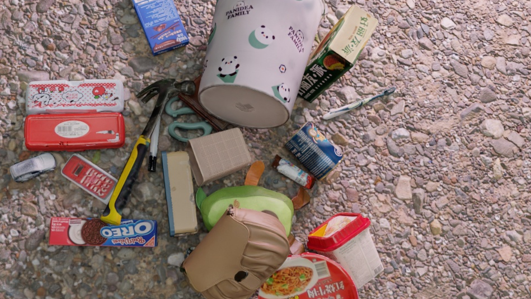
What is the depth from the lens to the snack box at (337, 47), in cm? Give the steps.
Edges: (368, 13), (302, 98)
Actual size parallel to the image plane ≈ 22.1 cm
Size in the image = √((368 − 302)² + (98 − 13)²) = 108 px
Focal length ≈ 510 px
Depth = focal length × actual size / size in the image = 510 × 22.1 / 108 = 104.4 cm
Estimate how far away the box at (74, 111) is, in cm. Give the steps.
Edges: (25, 121), (124, 121)
Actual size parallel to the image plane ≈ 20.6 cm
Size in the image = 124 − 25 = 99 px
Depth = focal length × actual size / size in the image = 510 × 20.6 / 99 = 106.1 cm
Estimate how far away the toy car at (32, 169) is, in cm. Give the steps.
Edges: (11, 176), (55, 159)
Actual size parallel to the image plane ≈ 9.4 cm
Size in the image = √((55 − 11)² + (176 − 159)²) = 47 px
Depth = focal length × actual size / size in the image = 510 × 9.4 / 47 = 102.0 cm
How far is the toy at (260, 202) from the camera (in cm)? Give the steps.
Edges: (195, 201), (309, 201)
Actual size parallel to the image plane ≈ 23.0 cm
Size in the image = 309 − 195 = 114 px
Depth = focal length × actual size / size in the image = 510 × 23.0 / 114 = 102.9 cm
